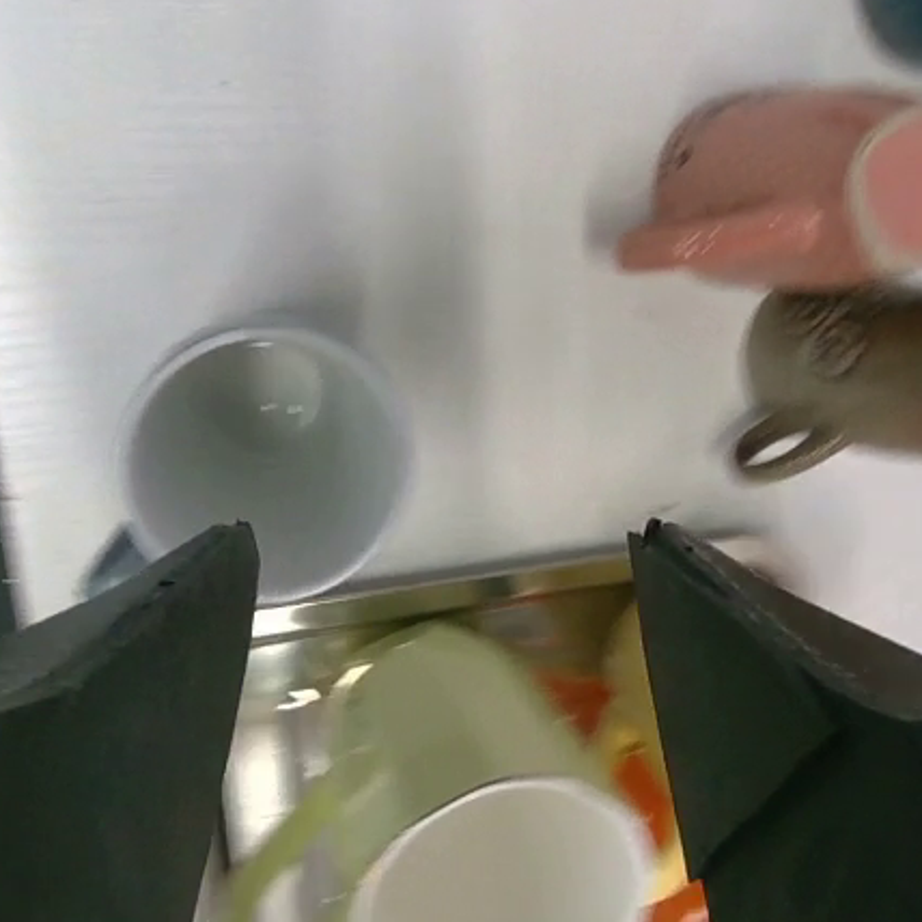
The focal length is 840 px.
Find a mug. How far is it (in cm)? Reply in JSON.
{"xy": [811, 188], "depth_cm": 23.0}
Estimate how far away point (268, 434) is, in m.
0.281
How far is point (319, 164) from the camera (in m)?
0.267
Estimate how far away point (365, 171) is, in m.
0.271
